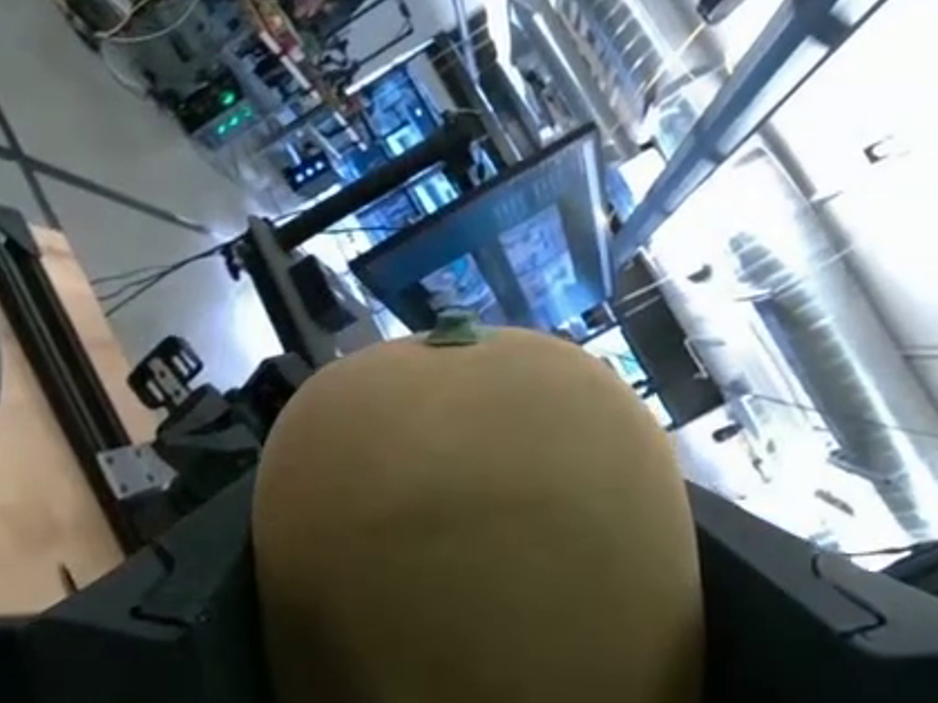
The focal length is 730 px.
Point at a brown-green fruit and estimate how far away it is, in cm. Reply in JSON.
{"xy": [474, 514], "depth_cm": 7.0}
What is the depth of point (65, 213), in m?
2.892
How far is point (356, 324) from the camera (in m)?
1.322
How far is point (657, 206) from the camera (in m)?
4.751
